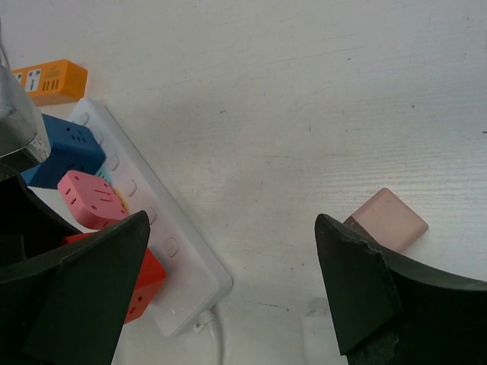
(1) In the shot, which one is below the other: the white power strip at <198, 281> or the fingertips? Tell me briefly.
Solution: In the shot, the white power strip at <198, 281> is below the fingertips.
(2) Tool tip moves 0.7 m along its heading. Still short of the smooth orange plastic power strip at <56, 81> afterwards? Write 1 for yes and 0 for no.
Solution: 0
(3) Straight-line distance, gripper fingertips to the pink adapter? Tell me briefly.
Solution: Distance from the fingertips to the pink adapter: 0.181 m.
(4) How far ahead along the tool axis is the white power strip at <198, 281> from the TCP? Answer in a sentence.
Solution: The white power strip at <198, 281> lies ahead of the gripper tips, along the gripper axis, by 0.019 m.
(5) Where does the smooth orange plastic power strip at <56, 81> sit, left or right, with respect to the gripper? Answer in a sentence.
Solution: The side of the gripper that the smooth orange plastic power strip at <56, 81> is on is the left.
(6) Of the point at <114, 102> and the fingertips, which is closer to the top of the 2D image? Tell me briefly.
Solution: The point at <114, 102> is nearer the top of the 2D image than the fingertips.
